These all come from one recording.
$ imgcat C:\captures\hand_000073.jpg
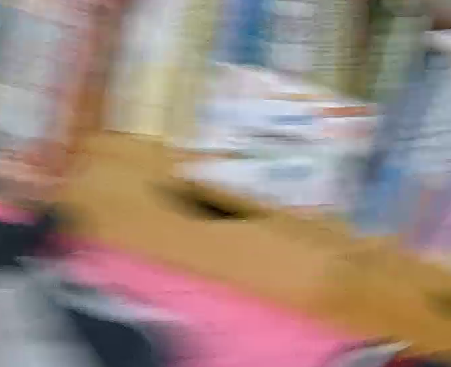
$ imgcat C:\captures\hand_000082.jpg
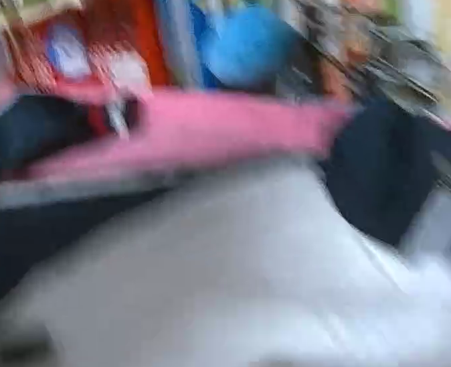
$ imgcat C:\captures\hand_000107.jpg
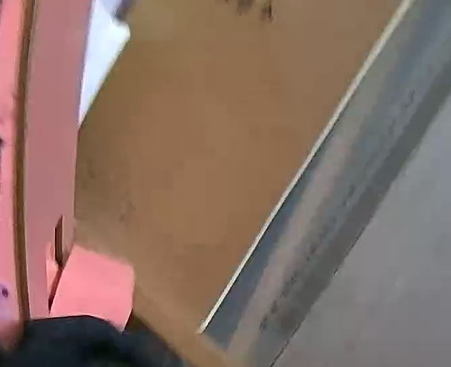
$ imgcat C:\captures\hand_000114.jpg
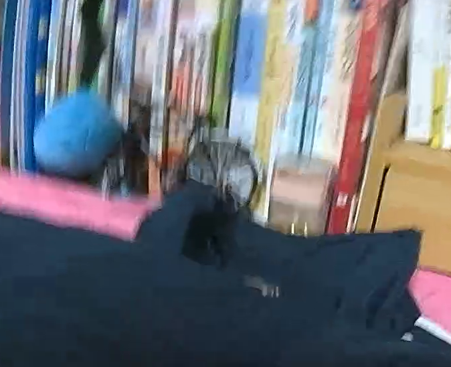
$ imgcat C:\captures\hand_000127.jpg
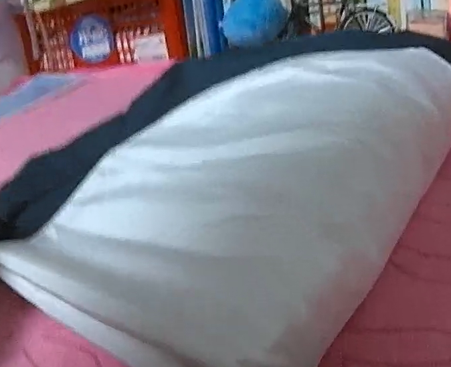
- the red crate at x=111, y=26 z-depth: 70.5 centimeters.
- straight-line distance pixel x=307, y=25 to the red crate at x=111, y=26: 29.1 centimeters.
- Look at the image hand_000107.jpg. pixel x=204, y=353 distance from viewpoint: 24.7 centimeters.
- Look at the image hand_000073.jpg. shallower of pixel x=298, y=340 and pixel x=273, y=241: Pixel x=298, y=340.
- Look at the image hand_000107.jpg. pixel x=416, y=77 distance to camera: 23.3 centimeters.
